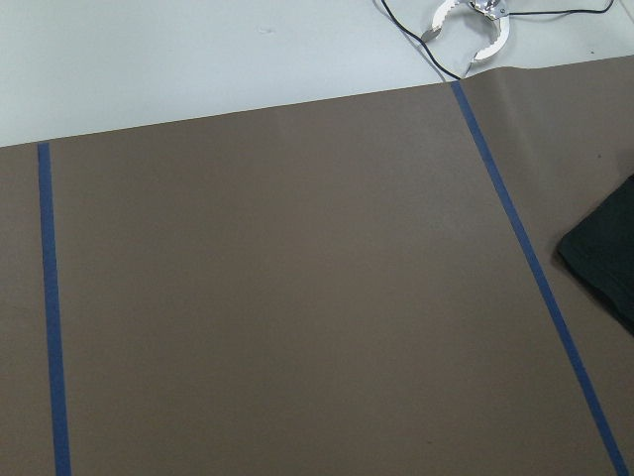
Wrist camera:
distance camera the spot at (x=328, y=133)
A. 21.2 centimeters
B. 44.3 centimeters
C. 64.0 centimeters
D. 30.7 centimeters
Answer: B
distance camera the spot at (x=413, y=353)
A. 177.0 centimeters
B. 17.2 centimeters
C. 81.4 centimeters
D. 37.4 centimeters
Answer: D
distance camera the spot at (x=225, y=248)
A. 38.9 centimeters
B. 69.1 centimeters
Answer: A
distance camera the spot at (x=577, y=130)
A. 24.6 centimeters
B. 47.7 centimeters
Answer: B
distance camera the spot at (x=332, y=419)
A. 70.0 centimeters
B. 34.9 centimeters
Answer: B
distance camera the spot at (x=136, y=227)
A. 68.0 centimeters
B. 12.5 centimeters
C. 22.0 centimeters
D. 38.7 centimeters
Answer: D
